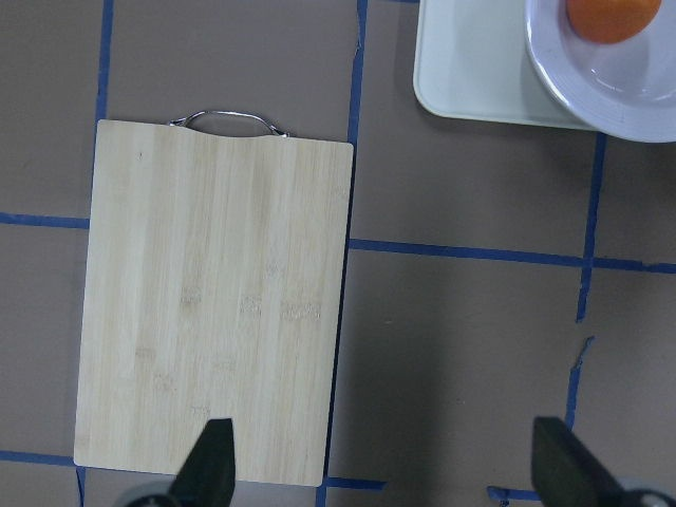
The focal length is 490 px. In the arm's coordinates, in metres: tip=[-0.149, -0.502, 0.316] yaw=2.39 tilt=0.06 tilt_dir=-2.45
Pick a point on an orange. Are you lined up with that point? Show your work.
Orange: pixel (606, 21)
Going straight down, the gripper lands at: (351, 299)
Gap right in the image ≈ 0.208 m
Gap up in the image ≈ 0.237 m
Image right, in the arm's axes = (cos(yaw), sin(yaw)) = (cos(2.39), sin(2.39)) = (-0.731, 0.683)
Image up, in the arm's axes = (-sin(yaw), cos(yaw)) = (-0.683, -0.731)
Move = gap right × image right + gap up × image up = 0.208 × (-0.731, 0.683) + 0.237 × (-0.683, -0.731) = (-0.314, -0.031) m
Goal = tip + move = (-0.149, -0.502) + (-0.314, -0.031) = (-0.463, -0.533) m
Distance to move = √((-0.314)² + (-0.031)²) = 0.316 m
Lined up (within 0.02 m)? 0.316 ≥ 0.02, so no
